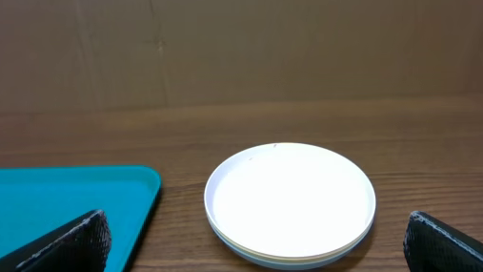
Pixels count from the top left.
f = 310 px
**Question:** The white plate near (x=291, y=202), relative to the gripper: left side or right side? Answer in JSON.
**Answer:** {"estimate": "right"}

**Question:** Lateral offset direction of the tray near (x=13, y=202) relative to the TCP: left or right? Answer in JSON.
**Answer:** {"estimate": "left"}

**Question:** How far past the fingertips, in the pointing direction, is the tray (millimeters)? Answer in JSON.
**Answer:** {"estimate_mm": 229}

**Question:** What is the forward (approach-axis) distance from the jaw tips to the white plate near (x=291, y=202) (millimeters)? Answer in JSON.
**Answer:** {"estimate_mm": 206}

